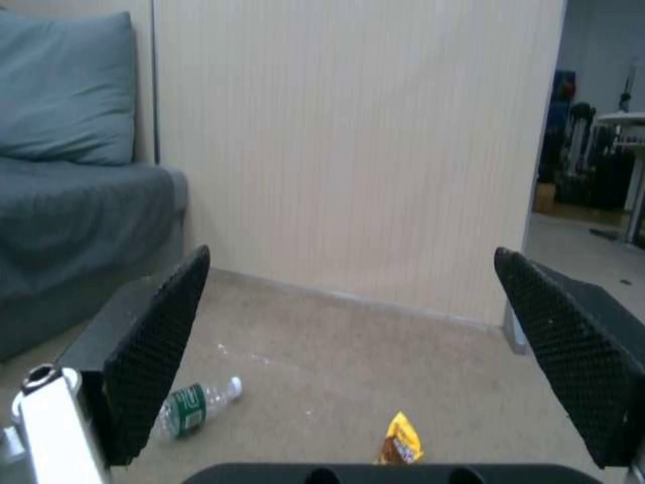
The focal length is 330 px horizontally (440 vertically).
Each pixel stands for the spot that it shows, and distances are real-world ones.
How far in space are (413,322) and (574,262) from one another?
1565mm

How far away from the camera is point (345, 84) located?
1.121 meters

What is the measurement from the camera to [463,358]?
3.177 feet

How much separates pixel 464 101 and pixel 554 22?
0.901 ft

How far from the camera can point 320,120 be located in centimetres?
116.6

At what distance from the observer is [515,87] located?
0.998 metres

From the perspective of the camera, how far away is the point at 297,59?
1.141 metres

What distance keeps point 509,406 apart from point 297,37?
40.76 inches

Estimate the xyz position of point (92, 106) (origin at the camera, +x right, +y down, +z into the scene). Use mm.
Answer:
(-810, -356, 1161)

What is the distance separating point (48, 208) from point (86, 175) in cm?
22.6

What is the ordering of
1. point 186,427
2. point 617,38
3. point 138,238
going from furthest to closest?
1. point 617,38
2. point 138,238
3. point 186,427

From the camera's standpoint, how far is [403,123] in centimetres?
110.2

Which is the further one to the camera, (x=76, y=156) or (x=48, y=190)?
(x=76, y=156)

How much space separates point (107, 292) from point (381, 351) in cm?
84.0

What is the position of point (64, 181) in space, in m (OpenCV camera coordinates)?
(-0.688, -0.120, 0.878)

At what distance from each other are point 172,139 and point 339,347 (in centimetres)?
91.5

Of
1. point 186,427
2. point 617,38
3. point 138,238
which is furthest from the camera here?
point 617,38

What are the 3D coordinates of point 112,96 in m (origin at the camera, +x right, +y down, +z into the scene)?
(-0.766, -0.397, 1.203)

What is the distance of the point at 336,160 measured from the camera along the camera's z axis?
1.183 m

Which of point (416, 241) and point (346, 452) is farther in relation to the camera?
point (416, 241)

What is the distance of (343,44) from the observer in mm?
1093

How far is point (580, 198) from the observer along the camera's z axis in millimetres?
4706

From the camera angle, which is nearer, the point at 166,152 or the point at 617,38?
the point at 166,152
